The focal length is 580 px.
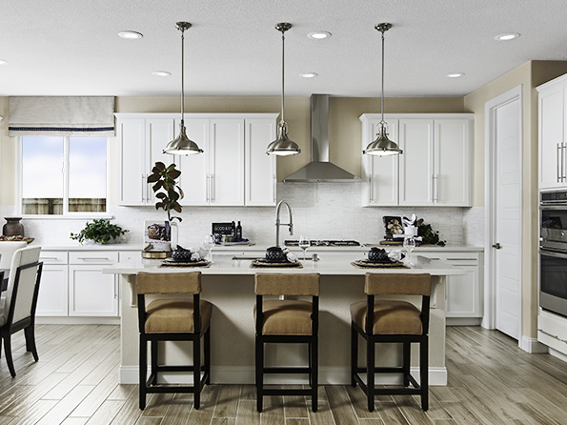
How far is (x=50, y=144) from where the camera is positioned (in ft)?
22.4

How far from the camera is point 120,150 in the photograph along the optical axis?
261 inches

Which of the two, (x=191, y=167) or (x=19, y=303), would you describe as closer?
(x=19, y=303)

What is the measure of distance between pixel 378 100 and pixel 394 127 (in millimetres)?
420

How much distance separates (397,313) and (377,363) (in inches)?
27.5

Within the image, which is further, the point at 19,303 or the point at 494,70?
the point at 494,70

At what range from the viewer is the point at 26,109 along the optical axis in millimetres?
6754

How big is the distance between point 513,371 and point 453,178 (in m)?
2.65

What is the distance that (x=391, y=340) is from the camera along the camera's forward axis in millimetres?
3736

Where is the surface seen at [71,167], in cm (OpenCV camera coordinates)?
(-256, -55, 685)

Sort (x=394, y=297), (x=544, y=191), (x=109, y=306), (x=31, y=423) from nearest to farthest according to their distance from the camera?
1. (x=31, y=423)
2. (x=394, y=297)
3. (x=544, y=191)
4. (x=109, y=306)

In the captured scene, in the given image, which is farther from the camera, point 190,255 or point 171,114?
point 171,114

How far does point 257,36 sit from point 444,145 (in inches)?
124

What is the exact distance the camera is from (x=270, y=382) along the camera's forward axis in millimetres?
4269

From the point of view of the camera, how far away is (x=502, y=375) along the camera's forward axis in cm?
459

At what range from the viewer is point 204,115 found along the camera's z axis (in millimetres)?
6599

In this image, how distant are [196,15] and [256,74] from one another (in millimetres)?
1844

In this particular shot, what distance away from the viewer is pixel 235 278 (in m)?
4.30

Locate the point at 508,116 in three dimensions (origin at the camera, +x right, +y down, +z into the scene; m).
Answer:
(2.30, -0.98, 5.99)

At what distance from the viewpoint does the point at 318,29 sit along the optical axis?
4.32m

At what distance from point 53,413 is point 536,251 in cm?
425

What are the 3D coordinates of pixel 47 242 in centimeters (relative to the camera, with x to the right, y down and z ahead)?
(-286, 36, 685)

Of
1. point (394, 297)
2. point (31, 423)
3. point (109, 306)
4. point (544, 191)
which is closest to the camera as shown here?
point (31, 423)
